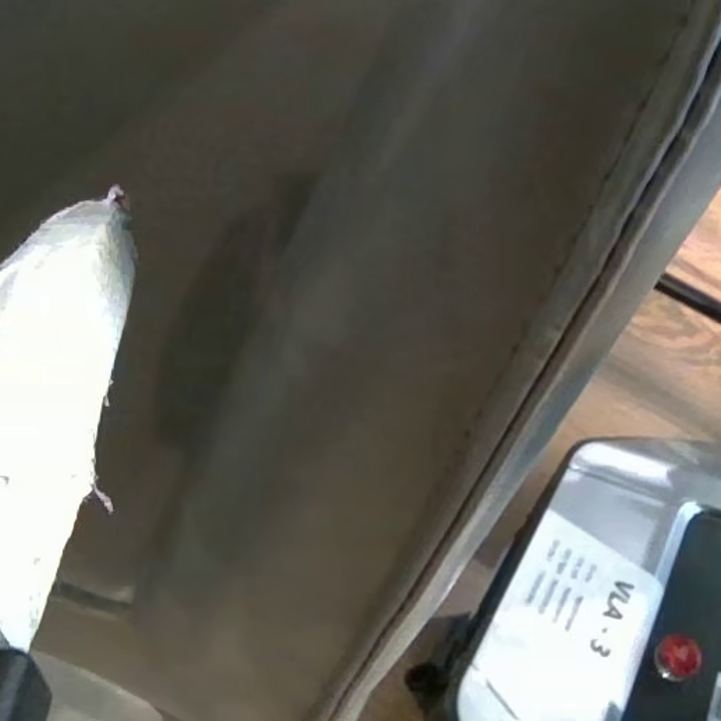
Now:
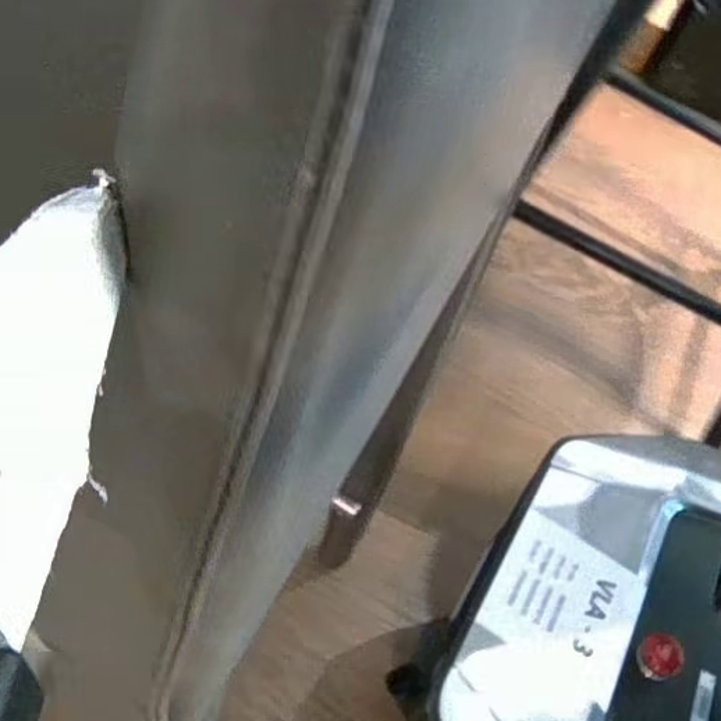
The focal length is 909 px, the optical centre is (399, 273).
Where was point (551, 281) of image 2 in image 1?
[650, 331]
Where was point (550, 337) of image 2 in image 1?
[651, 388]
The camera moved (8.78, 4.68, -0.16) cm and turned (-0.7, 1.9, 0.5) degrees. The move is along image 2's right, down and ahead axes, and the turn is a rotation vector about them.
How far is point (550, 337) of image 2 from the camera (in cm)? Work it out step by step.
Match in image 1: (651, 388)
Lens distortion: small
Without the rotation = (651, 388) rotated by (0.7, -1.9, -0.5) degrees = (619, 374)
Disparity in x = 619 − 550 = 69 px
Pixels from centre = 619 − 399 = 220 px
Depth = (focal length × move right − pixels from centre × move ahead) / disparity = (909 × 8.78 − 220 × (-0.16)) / 69 = (7981.02 − (-35.2)) / 69 = 8016.22 / 69 = 116.2 cm
